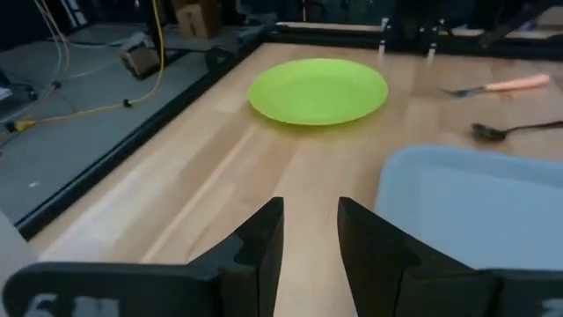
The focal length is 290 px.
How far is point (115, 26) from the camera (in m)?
4.602
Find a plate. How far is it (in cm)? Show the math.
Position in the image: (318, 92)
Opposite edges: (250, 92), (387, 92)
Apparent size = 387 - 250 = 137 px
Physical size ≈ 24.9 cm
Distance from the camera = focal length · physical size / apparent size = 290 · 24.9 / 137 = 52.7 cm
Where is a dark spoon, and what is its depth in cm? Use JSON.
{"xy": [487, 133], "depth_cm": 40.6}
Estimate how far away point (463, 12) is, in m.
0.944
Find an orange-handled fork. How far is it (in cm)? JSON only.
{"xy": [532, 82], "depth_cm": 50.7}
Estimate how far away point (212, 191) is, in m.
0.374
